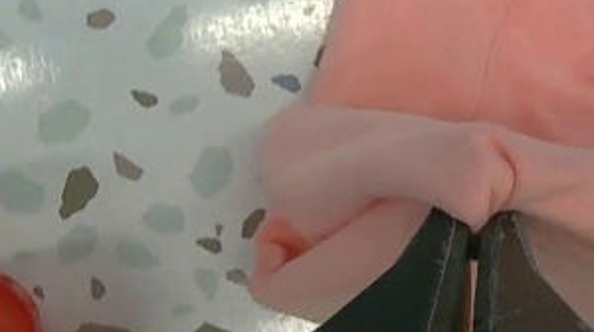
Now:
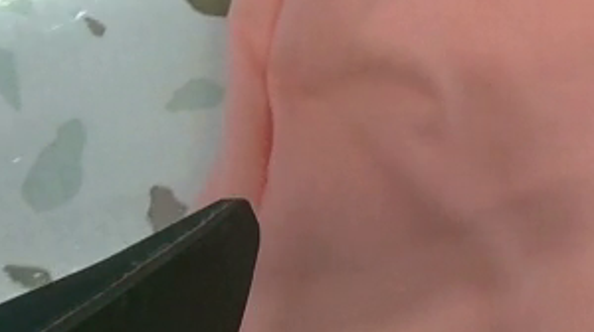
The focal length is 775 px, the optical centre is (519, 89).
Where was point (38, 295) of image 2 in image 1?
on the gripper
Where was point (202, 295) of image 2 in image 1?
on the gripper
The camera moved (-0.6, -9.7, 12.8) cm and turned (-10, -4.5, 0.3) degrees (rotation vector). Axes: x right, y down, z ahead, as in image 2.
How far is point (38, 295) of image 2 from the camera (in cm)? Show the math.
In image 1: it moves with the camera, so can't triangulate
Estimated depth ≈ 9.6 cm
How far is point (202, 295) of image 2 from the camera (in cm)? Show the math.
In image 1: it moves with the camera, so can't triangulate
Estimated depth ≈ 12.2 cm
